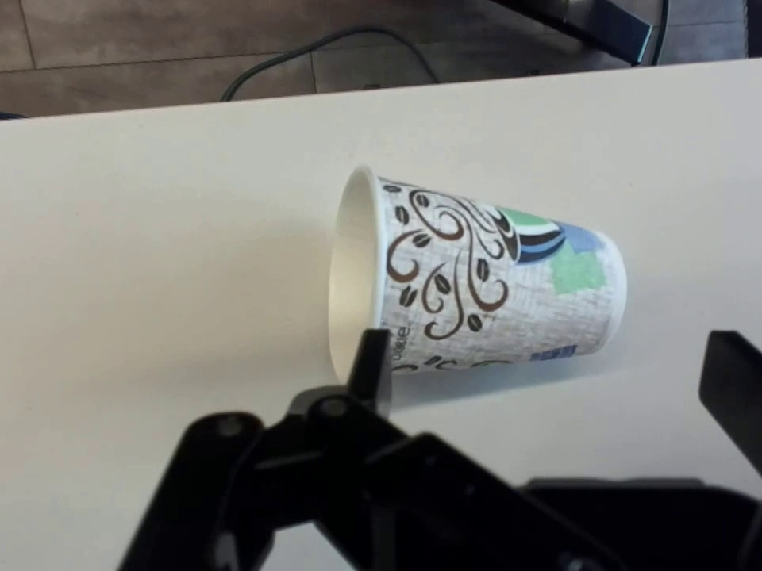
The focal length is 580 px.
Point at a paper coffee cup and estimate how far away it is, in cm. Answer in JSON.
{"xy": [489, 282], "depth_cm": 20.6}
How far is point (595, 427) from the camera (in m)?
0.32
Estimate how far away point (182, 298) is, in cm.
26.7
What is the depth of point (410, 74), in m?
1.10
